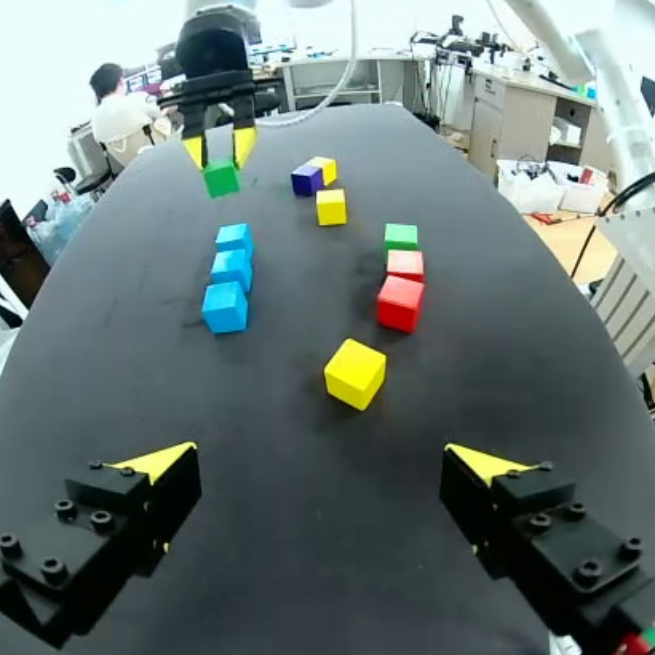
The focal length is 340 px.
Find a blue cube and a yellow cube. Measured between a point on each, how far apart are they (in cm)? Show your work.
Blue cube: at (224, 310), depth ≈ 26.5 cm
Yellow cube: at (355, 371), depth ≈ 21.3 cm
Gap in the image plane ≈ 10.8 cm
Depth gap = 26.5 − 21.3 = 5.2 cm
Straight-line distance = √(gap in the image plane² + depth gap²) = √(10.8² + 5.2²) = 12.0 cm
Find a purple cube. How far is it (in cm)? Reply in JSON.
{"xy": [309, 179], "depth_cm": 39.8}
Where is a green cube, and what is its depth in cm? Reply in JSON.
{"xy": [401, 235], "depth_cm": 29.7}
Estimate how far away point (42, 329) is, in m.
0.319
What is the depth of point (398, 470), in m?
0.197
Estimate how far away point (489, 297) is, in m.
0.280
